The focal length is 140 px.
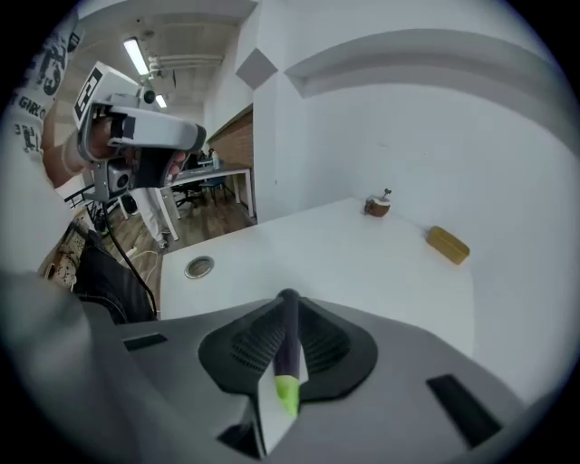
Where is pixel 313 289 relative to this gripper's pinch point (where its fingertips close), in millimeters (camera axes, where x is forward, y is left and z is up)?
(132, -45, -55)

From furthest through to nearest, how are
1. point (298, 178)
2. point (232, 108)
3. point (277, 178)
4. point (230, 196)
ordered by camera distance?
1. point (230, 196)
2. point (232, 108)
3. point (298, 178)
4. point (277, 178)

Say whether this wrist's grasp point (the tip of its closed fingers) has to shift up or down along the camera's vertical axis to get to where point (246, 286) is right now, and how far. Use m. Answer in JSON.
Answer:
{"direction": "down", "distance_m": 0.050}

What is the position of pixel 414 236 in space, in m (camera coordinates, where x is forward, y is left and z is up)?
(0.409, -0.452, -0.020)

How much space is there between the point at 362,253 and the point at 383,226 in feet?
0.704

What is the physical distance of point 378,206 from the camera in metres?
0.477

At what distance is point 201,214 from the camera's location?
85.46 inches

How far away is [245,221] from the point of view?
200.1 cm

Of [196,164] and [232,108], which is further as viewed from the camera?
[196,164]

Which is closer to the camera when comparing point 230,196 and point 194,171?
point 194,171

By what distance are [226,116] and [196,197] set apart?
1817mm

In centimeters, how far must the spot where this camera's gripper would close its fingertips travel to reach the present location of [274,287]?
14.1

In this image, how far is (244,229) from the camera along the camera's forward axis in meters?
0.385

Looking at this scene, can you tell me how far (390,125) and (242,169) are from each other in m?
1.701

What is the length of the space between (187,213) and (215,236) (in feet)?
3.847

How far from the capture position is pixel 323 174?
2.695 ft

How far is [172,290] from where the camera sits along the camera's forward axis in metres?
0.200

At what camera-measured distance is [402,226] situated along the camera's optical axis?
465mm

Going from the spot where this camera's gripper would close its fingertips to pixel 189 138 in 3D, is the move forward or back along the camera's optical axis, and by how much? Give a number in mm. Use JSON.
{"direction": "back", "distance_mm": 17}

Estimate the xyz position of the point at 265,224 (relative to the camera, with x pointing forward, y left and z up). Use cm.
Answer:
(41.6, 8.2, 1.9)

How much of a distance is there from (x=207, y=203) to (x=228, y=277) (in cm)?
295.2

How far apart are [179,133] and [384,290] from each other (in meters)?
0.382

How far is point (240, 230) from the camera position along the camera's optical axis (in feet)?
1.243

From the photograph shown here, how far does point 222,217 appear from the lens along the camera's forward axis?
2.085m

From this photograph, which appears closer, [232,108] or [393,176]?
[393,176]

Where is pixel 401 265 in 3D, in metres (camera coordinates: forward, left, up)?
(0.295, -0.280, -0.089)

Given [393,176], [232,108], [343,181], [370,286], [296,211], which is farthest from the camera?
[232,108]
